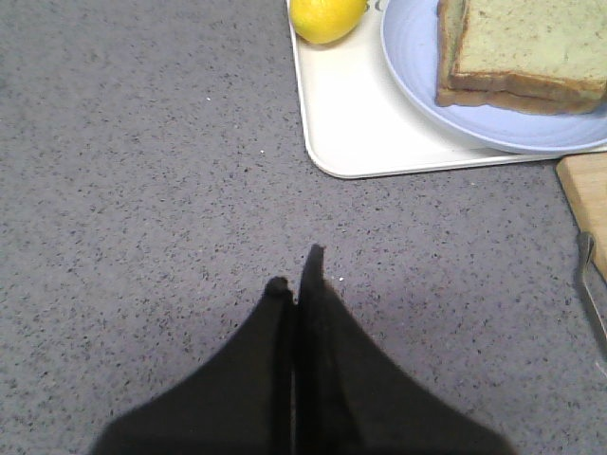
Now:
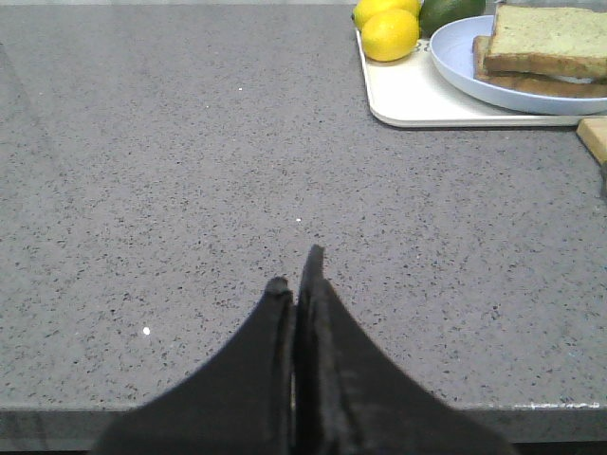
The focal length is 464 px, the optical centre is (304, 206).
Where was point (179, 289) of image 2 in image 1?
out of view
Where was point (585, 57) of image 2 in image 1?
[579, 80]
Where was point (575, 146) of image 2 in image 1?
[552, 193]
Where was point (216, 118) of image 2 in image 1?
[110, 174]
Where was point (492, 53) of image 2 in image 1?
[460, 71]
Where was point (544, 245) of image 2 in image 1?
[507, 378]
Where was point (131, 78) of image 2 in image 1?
out of view
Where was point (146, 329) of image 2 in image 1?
out of view
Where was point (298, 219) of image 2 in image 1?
hidden
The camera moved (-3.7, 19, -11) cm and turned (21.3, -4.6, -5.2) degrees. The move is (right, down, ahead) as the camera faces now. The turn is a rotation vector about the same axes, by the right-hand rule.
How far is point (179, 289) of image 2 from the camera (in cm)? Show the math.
Match in image 1: out of view, so can't triangulate
Estimated depth: about 30.8 cm
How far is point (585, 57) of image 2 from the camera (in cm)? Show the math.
Match in image 1: (579, 80)
Lens distortion: small
With the camera's turn undone = (579, 80) rotated by (-21.3, 4.6, 5.2) degrees = (628, 281)
Shift in y = 281 - 57 = 224 px
Pixels from centre = 281 - 206 = 75 px
Depth = (focal length * move down - pixels from centre * move ahead) / shift = (464 * 19 - 75 * (-11)) / 224 = (8816 - (-825)) / 224 = 9641 / 224 = 43.0 cm
